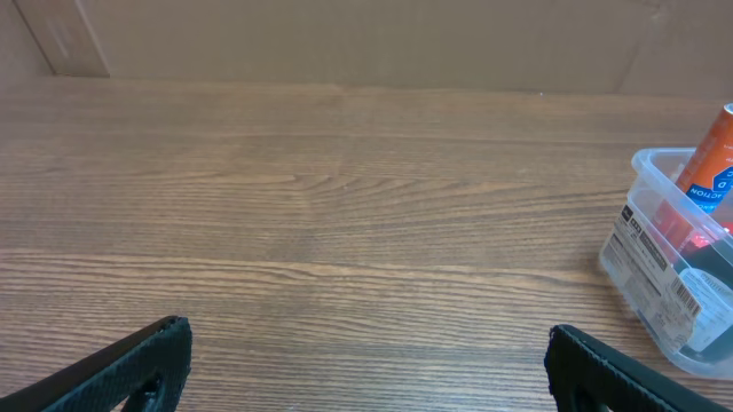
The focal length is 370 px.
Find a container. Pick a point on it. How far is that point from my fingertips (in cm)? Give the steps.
Where the fingertips would meet: pixel (363, 338), depth ~ 9.5 cm
Container: pixel (670, 274), depth ~ 23.3 cm
Ahead = object depth - fingertip depth = 23.3 - 9.5 = 13.8 cm
Right of the fingertips ~ 19.3 cm
Down from the fingertips ~ 0.9 cm
Straight-line distance = sqrt(ahead**2 + right**2 + down**2) = sqrt(13.8**2 + 19.3**2 + 0.9**2) = 23.7 cm
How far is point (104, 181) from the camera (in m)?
0.39
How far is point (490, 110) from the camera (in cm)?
52.9
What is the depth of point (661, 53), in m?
0.54
